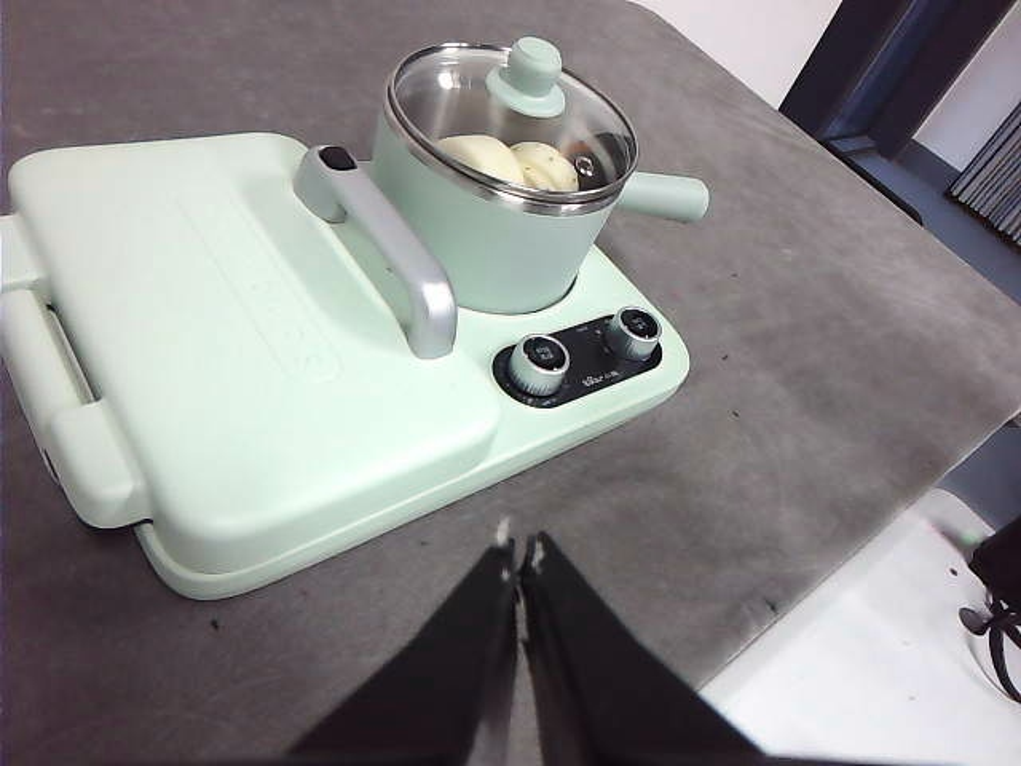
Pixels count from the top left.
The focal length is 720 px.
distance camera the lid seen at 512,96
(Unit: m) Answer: 0.416
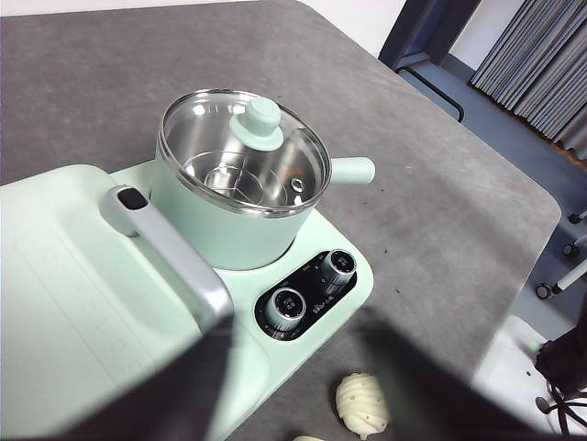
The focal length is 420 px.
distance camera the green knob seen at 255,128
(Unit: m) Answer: 0.349
